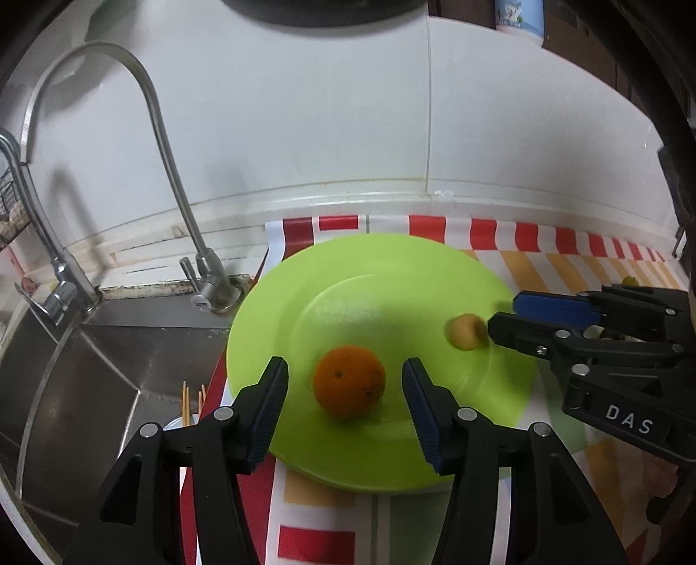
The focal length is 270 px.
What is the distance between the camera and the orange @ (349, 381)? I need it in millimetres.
approximately 132 mm
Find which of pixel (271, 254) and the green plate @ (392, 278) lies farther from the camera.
pixel (271, 254)
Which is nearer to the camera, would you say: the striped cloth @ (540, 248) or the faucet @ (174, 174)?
the faucet
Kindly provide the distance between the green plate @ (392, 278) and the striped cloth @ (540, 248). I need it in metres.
approximately 0.208 m
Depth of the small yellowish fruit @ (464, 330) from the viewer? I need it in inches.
approximately 6.6 in
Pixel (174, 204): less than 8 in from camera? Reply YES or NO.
NO
